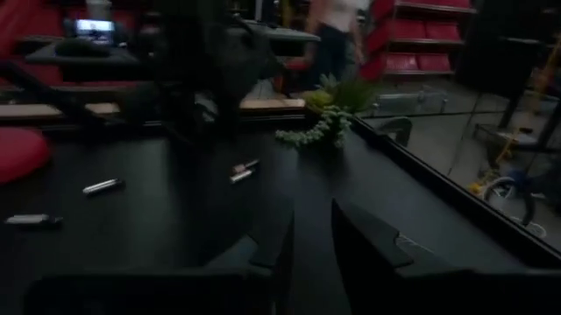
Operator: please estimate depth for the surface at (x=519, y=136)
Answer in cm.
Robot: About 252.3 centimeters
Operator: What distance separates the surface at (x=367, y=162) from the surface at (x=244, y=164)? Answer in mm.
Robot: About 216 millimeters
